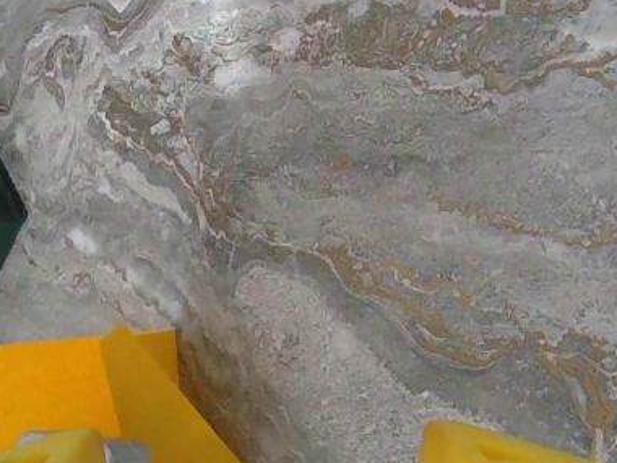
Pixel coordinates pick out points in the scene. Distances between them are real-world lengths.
What's the distance between pixel x=184, y=111 and pixel x=320, y=442? Answer: 7.0in.
Between pixel x=470, y=265 and pixel x=151, y=335, what's the distance? Answer: 6.6in.
How far away does pixel x=184, y=111 sit from the point where this was shot? Answer: 12.9in.
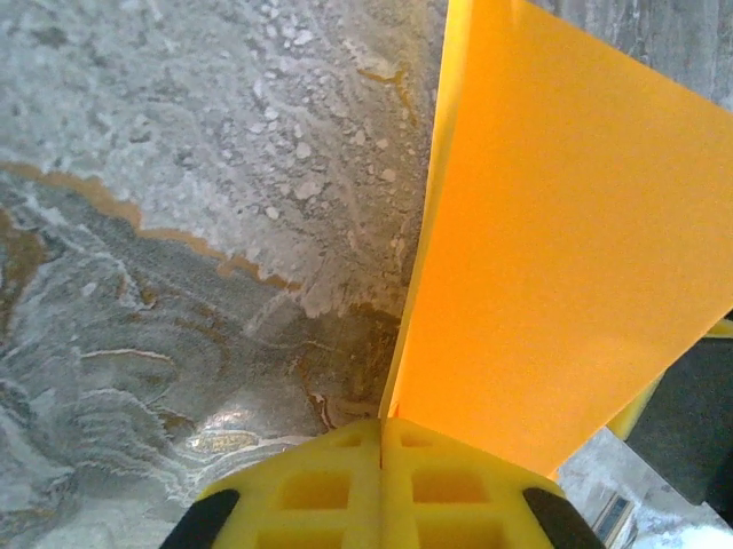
What's the distance between pixel x=553, y=251 and pixel x=609, y=33? Answer: 3.8in.
Between pixel x=487, y=54 and pixel x=464, y=118, what's the distance? Answer: 0.6in.
How far away does pixel x=135, y=55 sit from the point where this was shot? Answer: 2.5in.
